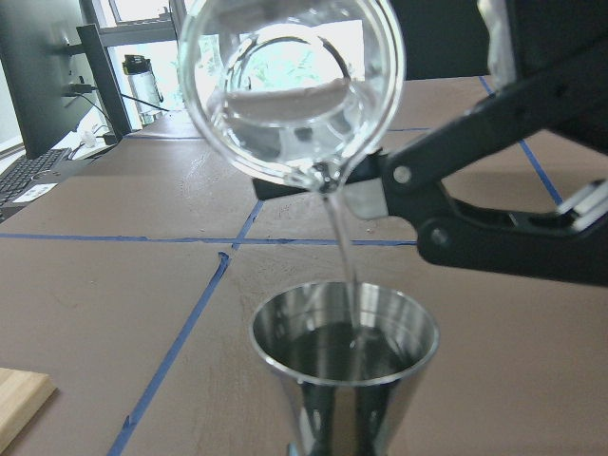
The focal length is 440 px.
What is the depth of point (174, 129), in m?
1.01
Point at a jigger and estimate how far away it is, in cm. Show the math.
Location: (349, 404)
Opposite edges: (270, 369), (424, 369)
Span in pixels = 424 − 270 = 154 px
Physical span ≈ 6.0 cm
Distance = focal length × physical span ÷ span in pixels = 440 × 6.0 ÷ 154 = 17.1 cm
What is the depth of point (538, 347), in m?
0.36
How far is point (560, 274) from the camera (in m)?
0.12
